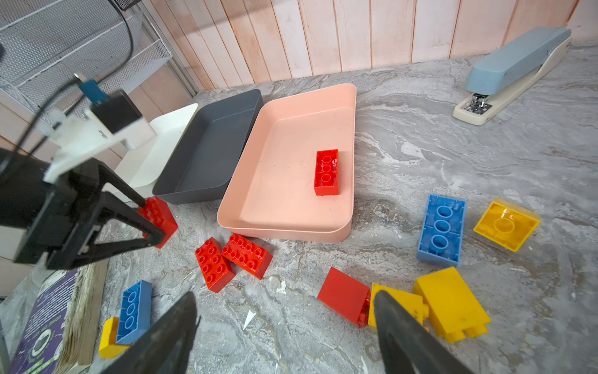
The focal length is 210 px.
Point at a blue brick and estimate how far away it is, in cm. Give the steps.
Location: (441, 239)
Opposite edges: (436, 263), (451, 198)
Size in the image = √((451 - 436)² + (263 - 198)²) = 67 px
Actual size ≈ 6.6 cm
Depth = focal length · actual size / size in the image = 210 · 6.6 / 67 = 20.7 cm
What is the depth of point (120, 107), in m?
0.187
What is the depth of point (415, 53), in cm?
42.4
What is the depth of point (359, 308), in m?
0.181
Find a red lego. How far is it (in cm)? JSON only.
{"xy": [345, 294], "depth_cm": 19.2}
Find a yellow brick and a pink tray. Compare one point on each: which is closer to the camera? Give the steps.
Yellow brick: at (457, 314), depth ≈ 15.8 cm
Pink tray: at (271, 205), depth ≈ 32.0 cm
Depths: 15.8 < 32.0
Closer: yellow brick
